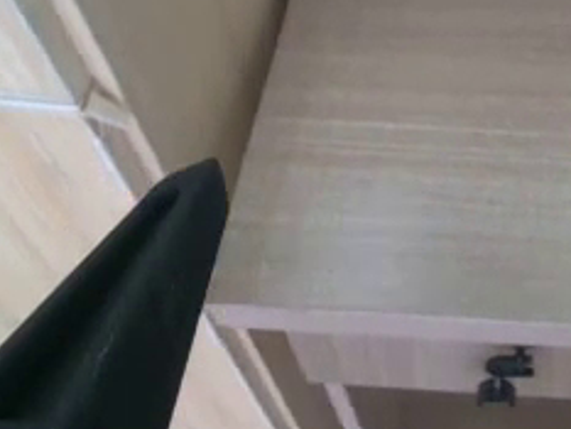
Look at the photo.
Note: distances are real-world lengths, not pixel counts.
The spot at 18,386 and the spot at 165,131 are 15.0 in apart.
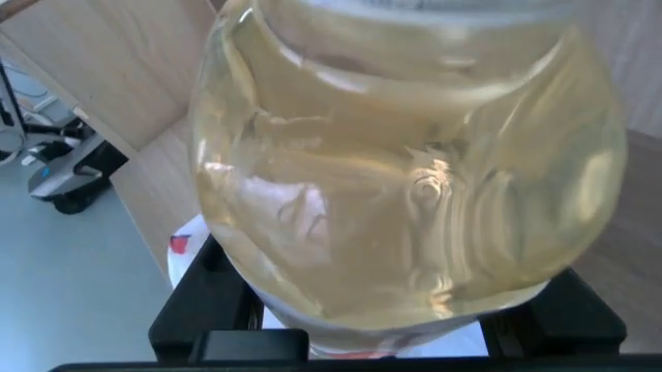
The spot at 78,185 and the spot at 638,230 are 76.6 in apart.
